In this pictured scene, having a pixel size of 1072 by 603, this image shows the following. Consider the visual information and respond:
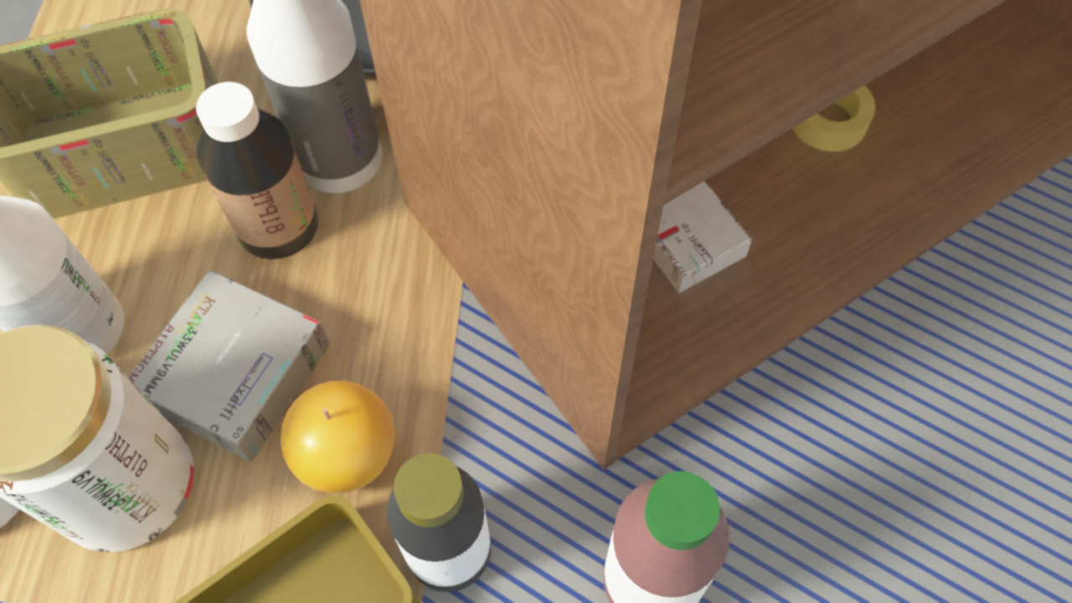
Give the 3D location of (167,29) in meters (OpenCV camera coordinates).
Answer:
(-0.239, -0.176, 0.642)

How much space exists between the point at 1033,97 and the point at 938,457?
275 millimetres

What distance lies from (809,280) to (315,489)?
31.8 centimetres

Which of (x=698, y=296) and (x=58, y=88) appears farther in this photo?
(x=58, y=88)

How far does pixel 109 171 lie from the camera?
0.617 m

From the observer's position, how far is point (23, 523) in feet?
1.788

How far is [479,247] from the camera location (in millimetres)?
536

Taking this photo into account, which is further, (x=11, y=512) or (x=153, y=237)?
(x=153, y=237)

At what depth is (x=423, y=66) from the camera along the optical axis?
453 millimetres

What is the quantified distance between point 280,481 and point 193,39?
0.284 m

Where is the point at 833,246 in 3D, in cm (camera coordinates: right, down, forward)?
(18.6, -3.4, 61.6)

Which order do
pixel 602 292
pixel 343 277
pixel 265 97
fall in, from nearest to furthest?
pixel 602 292 → pixel 343 277 → pixel 265 97

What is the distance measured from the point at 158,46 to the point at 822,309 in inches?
18.04

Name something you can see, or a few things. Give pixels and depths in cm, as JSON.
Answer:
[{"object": "bin", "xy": [98, 93], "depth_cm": 67.0}, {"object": "bottle", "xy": [440, 523], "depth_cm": 43.9}]

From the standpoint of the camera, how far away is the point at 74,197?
62.8 cm

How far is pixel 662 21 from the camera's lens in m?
0.255

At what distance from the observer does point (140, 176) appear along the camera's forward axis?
630mm

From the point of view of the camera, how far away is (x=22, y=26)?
1031 mm
